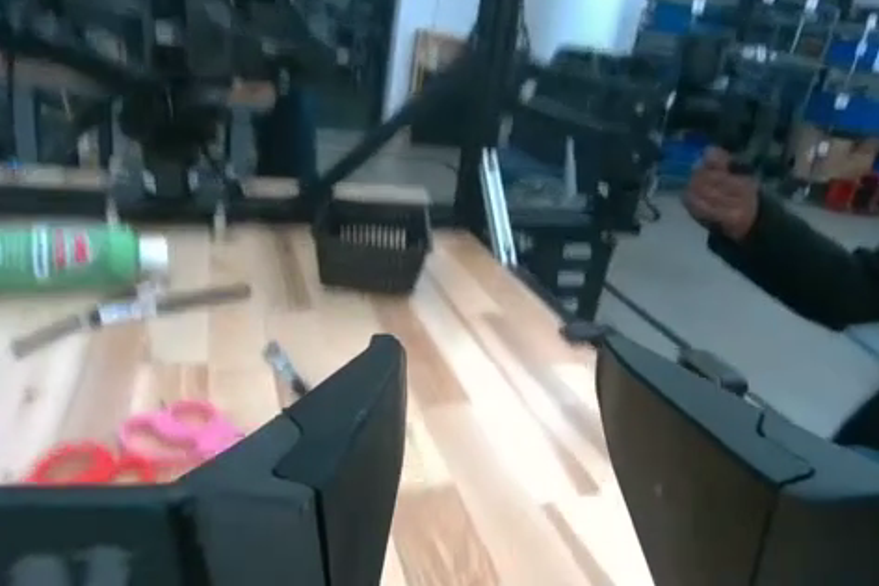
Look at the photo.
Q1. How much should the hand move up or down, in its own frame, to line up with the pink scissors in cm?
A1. 16.1 centimeters down

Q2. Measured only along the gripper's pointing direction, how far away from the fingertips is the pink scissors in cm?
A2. 19.3 centimeters

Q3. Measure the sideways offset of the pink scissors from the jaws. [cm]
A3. 17.4 centimeters to the left

